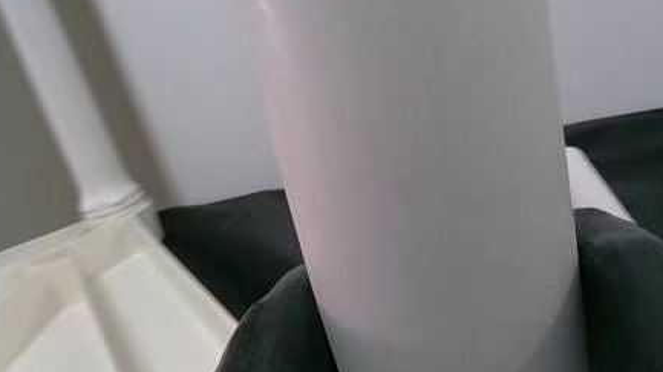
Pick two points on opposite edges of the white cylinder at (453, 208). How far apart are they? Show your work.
Real size ≈ 3.2 cm
Edge pixels: (297, 228), (567, 194)
Size in the image = √((567 − 297)² + (228 − 194)²) = 272 px
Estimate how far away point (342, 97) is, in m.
0.07
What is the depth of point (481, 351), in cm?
7.1
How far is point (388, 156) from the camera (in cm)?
6.5
